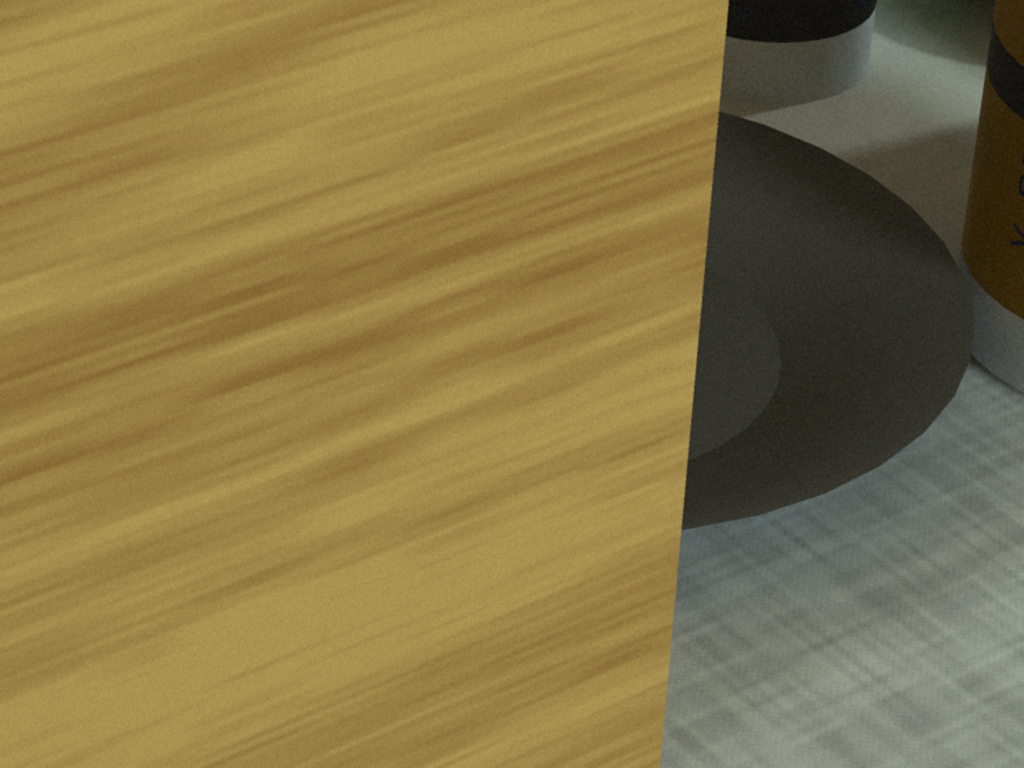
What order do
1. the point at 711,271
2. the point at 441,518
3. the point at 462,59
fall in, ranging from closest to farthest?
the point at 462,59 → the point at 441,518 → the point at 711,271

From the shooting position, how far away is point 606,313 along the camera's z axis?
364mm

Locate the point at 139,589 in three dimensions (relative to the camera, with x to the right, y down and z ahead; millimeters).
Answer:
(-40, 22, 340)

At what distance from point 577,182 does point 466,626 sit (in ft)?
0.189

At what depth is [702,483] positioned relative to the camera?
0.549 m

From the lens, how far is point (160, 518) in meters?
0.337

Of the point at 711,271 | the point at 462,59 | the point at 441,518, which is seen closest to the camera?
the point at 462,59

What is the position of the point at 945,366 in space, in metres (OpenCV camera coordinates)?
(0.078, -0.003, 0.574)

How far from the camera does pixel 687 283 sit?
0.370 metres

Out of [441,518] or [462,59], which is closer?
[462,59]

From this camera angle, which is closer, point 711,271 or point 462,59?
point 462,59

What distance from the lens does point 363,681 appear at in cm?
36.9

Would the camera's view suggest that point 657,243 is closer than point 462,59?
No

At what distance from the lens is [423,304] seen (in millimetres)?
346

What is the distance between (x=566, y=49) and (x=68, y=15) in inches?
2.48

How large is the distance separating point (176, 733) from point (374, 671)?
27 millimetres

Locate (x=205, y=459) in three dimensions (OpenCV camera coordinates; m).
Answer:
(-0.032, 0.008, 0.337)

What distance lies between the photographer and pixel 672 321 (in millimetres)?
372

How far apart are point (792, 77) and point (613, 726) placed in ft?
1.007

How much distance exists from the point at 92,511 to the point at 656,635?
0.307 ft

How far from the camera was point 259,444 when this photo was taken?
1.117ft

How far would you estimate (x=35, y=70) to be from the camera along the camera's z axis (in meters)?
0.299

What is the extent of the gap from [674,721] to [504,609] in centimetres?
14.2
